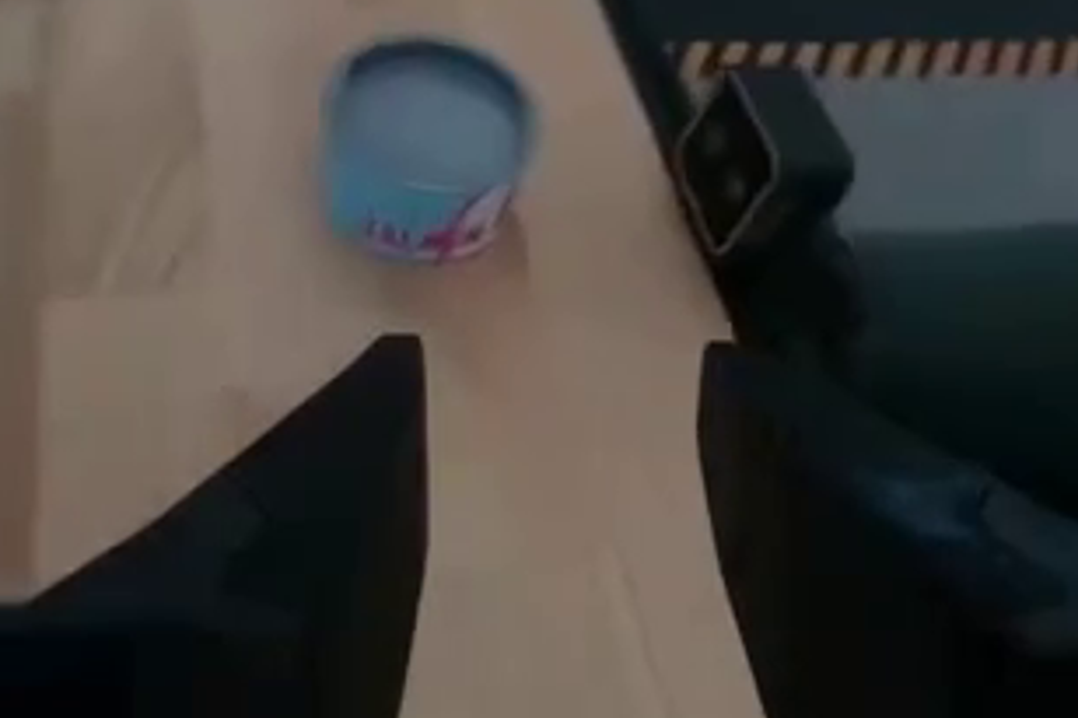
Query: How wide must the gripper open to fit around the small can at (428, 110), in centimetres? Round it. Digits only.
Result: 6
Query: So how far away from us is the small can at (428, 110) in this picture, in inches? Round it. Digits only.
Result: 13
